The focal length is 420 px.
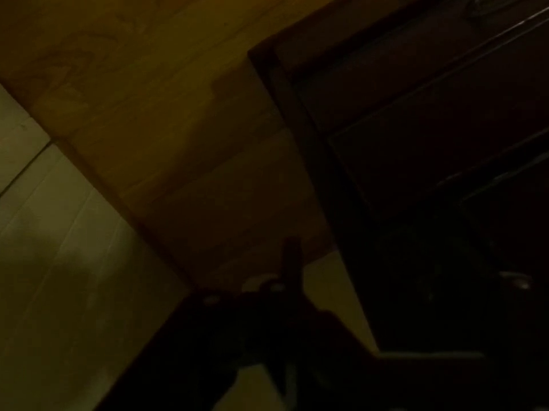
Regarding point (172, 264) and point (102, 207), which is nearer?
point (102, 207)

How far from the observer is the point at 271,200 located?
98.0 cm

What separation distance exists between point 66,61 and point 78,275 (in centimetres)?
38.8

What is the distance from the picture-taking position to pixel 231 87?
2.752 ft

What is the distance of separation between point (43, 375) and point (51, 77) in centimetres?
52.6

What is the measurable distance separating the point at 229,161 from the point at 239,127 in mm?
81

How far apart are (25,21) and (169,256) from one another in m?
0.544

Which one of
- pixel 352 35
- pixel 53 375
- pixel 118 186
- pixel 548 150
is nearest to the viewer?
pixel 548 150

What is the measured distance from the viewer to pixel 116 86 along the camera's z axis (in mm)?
816

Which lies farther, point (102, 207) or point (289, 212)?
point (289, 212)

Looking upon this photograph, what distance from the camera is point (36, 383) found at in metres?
0.537

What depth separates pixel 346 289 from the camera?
3.103 feet

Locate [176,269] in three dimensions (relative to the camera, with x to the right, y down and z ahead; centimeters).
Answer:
(-23.6, 15.5, 103.5)

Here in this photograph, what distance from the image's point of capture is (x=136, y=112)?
0.845 meters

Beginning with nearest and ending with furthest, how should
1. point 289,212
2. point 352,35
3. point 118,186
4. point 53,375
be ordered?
1. point 352,35
2. point 53,375
3. point 118,186
4. point 289,212

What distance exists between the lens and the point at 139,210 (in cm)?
95.5

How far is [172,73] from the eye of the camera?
2.672 feet

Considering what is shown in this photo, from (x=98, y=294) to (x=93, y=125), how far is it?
0.335 meters

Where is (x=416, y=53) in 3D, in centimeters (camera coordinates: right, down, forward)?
(13.1, -14.1, 38.2)

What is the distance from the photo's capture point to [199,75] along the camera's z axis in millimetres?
822

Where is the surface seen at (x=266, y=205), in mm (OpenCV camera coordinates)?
(-17, -1, 985)

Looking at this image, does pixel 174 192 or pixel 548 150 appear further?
pixel 174 192

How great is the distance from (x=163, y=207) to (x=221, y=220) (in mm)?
132
